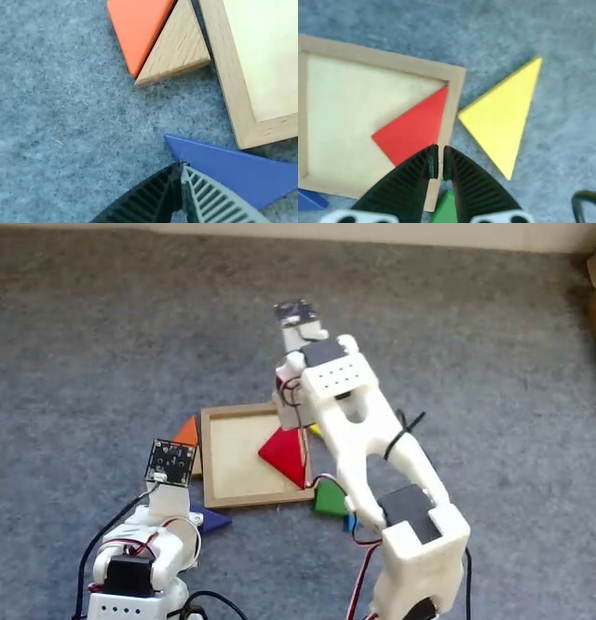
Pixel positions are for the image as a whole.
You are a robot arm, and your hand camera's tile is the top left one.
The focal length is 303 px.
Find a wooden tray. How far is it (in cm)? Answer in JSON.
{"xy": [230, 92], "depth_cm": 12.5}
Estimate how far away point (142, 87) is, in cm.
13.6
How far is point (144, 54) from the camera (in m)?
0.128
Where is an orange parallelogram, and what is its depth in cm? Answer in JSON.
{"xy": [142, 8], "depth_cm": 12.9}
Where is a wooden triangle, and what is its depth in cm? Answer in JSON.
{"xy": [175, 46], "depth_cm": 12.7}
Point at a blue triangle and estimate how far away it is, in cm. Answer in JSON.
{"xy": [247, 174], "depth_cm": 12.1}
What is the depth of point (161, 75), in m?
0.127
